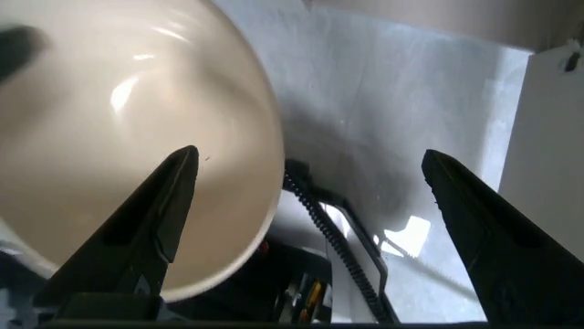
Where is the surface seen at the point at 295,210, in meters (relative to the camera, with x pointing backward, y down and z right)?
(-0.495, 0.077, 0.006)

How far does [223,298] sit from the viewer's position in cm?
48.6

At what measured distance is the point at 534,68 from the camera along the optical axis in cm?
47.7

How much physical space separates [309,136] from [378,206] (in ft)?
0.783

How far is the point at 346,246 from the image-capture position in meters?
0.488

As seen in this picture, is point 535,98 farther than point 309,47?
No

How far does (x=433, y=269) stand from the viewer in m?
0.749

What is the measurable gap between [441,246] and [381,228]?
146 mm

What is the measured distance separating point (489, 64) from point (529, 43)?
10.7cm

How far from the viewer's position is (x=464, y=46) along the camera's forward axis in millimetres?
589

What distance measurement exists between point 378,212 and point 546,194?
361mm

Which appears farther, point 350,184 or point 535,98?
point 350,184

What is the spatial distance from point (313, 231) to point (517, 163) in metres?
0.358

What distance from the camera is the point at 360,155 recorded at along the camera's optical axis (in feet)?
2.295

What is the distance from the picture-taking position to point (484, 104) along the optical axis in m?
0.611

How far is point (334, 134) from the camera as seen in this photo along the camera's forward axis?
2.304ft

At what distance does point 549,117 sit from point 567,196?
0.404 ft

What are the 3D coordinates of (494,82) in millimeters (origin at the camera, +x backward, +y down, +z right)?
(-596, -163, 408)

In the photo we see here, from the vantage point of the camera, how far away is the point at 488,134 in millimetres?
624

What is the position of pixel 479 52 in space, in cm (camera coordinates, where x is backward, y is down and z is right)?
(-58.7, -22.1, 37.4)

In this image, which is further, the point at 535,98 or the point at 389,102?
the point at 389,102
